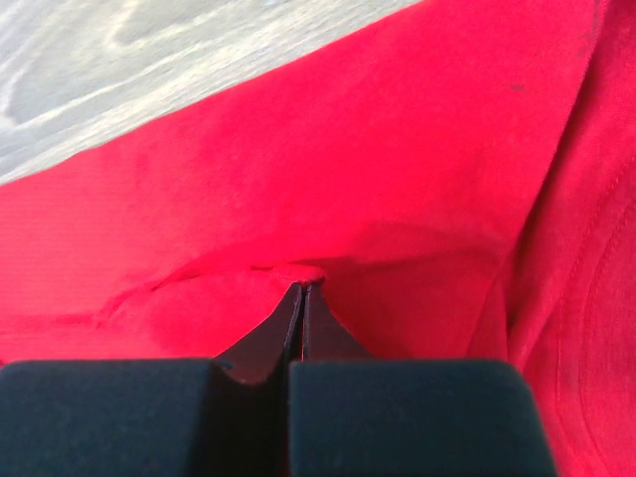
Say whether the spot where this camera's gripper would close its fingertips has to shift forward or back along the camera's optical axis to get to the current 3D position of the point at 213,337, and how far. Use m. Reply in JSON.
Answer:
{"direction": "forward", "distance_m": 0.041}

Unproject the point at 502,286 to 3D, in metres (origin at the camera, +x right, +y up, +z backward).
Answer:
(0.064, -0.016, -0.136)

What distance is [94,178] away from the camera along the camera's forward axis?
213 millimetres

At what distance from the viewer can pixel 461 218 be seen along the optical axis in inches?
5.20

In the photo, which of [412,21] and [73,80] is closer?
[412,21]

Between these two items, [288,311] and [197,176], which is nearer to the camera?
[288,311]

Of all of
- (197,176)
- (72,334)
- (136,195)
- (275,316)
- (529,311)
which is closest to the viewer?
(275,316)

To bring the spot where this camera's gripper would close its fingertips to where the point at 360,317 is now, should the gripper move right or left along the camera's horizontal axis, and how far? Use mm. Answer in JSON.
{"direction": "right", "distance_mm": 22}

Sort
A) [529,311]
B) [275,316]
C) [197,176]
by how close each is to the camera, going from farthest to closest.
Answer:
[197,176]
[529,311]
[275,316]

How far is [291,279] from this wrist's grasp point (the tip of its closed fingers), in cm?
2.0

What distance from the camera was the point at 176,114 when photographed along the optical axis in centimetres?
18.2

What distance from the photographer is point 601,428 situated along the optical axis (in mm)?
131

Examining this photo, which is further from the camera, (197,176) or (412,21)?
(197,176)

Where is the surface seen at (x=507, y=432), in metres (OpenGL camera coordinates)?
(0.014, -0.015, -0.030)

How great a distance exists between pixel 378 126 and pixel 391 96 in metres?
0.01

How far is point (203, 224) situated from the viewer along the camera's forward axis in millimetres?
185

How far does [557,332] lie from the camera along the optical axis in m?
0.13

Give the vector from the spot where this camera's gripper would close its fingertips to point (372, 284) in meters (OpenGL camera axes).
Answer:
(0.027, 0.002, -0.008)

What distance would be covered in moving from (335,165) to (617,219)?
9.3 centimetres

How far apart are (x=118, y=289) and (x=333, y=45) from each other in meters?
0.18

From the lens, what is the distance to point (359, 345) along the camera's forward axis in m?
0.09

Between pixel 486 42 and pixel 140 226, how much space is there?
179mm

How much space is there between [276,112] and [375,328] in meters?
0.10

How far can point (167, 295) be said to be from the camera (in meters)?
0.20

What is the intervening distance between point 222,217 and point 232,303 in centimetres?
4.1

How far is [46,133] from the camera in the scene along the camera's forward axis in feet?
0.75

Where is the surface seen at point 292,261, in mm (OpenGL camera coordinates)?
(-12, -9, -169)
